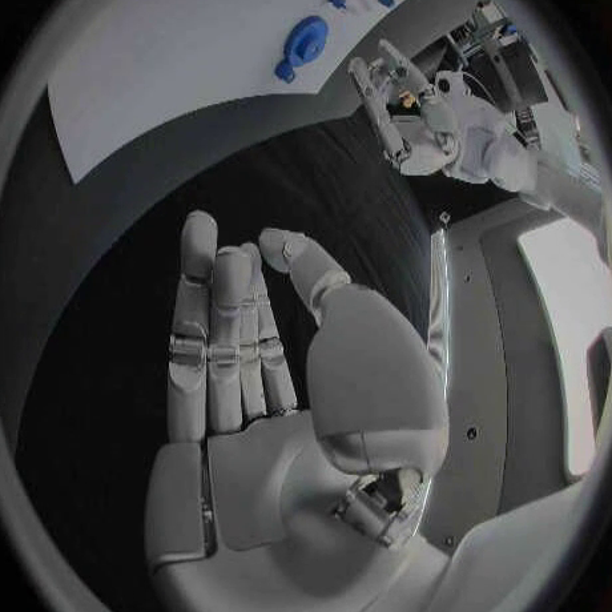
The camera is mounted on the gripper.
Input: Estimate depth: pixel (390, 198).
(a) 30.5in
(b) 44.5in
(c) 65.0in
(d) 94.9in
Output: (c) 65.0in
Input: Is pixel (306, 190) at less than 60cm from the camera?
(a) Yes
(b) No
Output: (b) No
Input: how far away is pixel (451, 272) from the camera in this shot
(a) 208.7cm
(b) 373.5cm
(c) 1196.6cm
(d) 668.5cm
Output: (a) 208.7cm
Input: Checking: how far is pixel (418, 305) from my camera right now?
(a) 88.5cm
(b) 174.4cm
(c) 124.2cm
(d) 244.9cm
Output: (b) 174.4cm
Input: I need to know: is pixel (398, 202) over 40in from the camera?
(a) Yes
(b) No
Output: (a) Yes
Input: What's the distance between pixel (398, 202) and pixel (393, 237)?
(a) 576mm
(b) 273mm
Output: (a) 576mm
